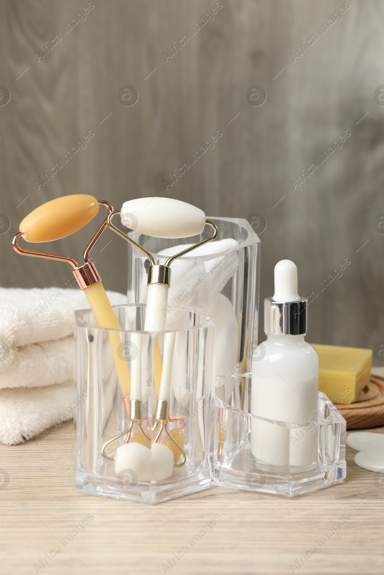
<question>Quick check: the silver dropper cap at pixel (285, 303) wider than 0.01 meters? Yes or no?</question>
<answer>yes</answer>
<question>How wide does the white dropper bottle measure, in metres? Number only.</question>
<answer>0.032</answer>
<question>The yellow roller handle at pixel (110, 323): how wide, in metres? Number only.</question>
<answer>0.010</answer>
